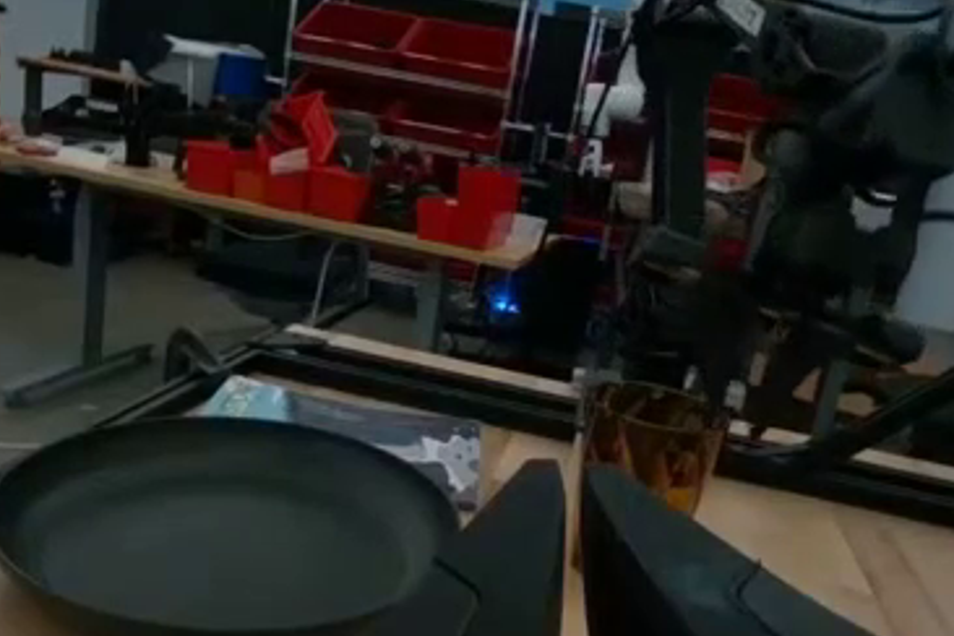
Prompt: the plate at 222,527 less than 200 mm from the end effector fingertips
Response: Nope

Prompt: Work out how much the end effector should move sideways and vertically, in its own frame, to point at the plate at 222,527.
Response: 181 mm to the left / 207 mm down

